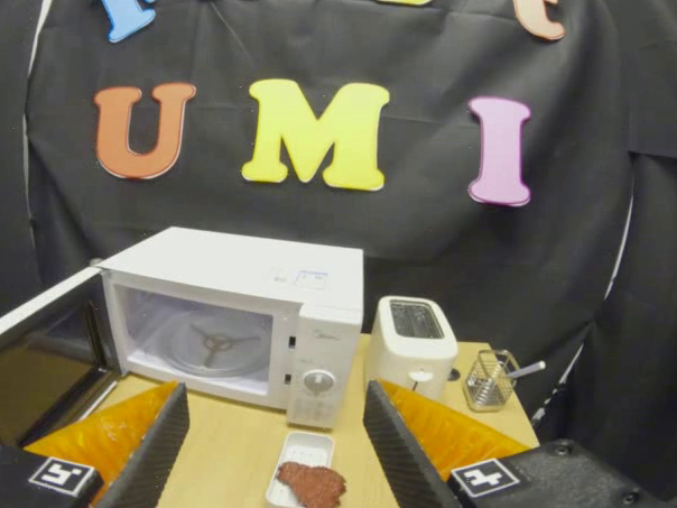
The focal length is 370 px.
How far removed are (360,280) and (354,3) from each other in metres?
0.848

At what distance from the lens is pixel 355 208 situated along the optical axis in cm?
90.7

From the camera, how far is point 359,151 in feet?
2.897

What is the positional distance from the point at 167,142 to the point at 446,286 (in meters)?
0.884

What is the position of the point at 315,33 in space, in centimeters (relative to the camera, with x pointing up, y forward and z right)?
(67.3, 79.7, -2.9)

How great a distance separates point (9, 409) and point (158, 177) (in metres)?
0.787

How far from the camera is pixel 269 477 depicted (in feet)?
1.322

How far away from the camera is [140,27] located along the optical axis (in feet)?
2.454

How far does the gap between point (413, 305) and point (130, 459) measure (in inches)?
25.32

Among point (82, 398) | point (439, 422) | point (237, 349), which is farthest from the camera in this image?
point (237, 349)

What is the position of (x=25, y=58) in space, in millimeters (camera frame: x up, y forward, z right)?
(742, 647, -968)

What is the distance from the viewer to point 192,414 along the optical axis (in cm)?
49.9

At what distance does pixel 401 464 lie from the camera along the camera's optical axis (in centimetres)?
10.0

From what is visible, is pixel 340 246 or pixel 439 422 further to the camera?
pixel 340 246

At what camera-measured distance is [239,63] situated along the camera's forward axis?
0.811 m

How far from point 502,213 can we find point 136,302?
34.95 inches

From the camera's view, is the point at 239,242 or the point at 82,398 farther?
the point at 239,242

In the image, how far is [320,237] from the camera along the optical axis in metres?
0.930

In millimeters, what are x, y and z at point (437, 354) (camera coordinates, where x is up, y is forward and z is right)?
(-174, 523, 159)

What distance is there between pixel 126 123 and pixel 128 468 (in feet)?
3.504

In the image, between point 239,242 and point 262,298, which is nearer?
point 262,298

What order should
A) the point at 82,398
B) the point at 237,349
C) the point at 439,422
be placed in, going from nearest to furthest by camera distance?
the point at 439,422, the point at 82,398, the point at 237,349

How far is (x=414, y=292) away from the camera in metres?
0.952
